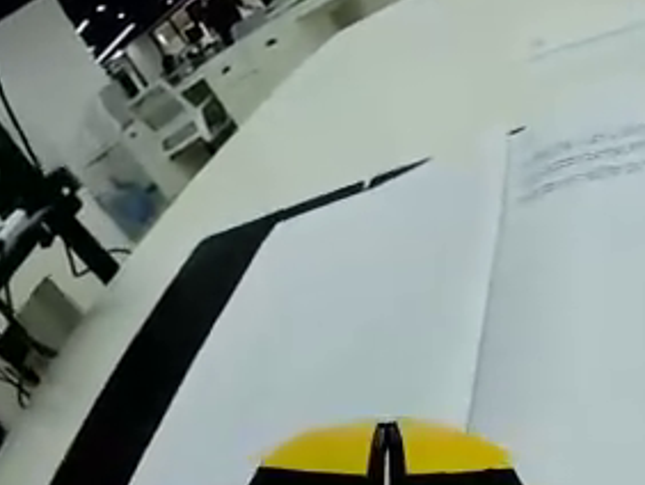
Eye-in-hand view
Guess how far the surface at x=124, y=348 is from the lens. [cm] 35.9 cm
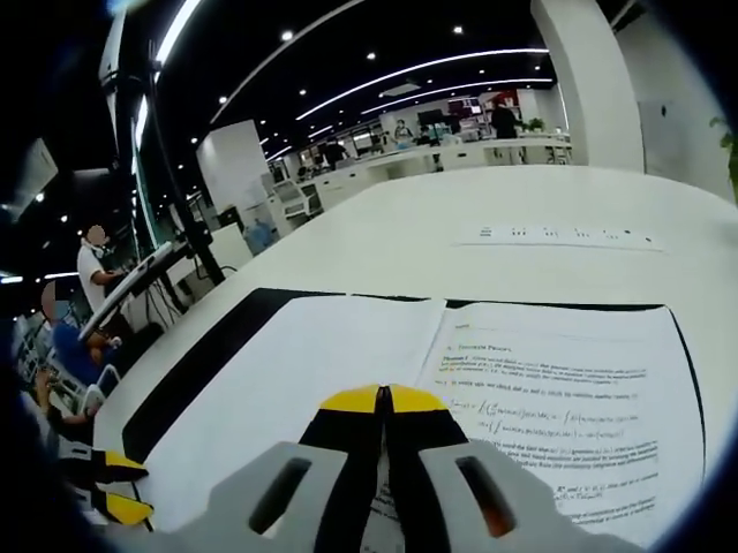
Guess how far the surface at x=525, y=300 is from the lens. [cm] 16.1 cm
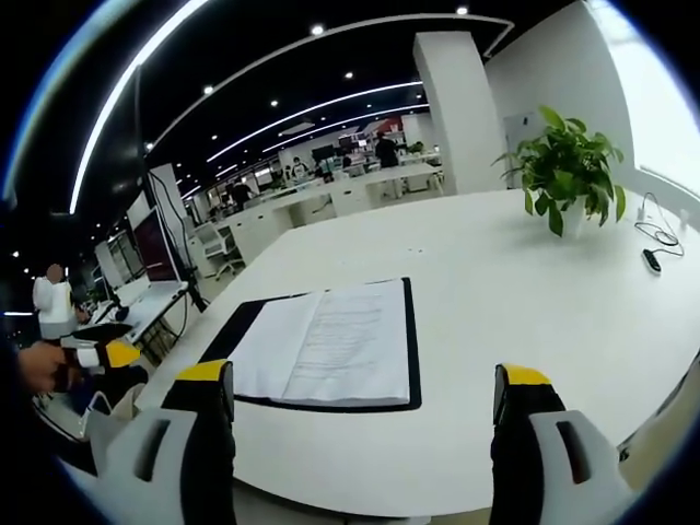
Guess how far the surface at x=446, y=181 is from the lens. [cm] 279.4 cm
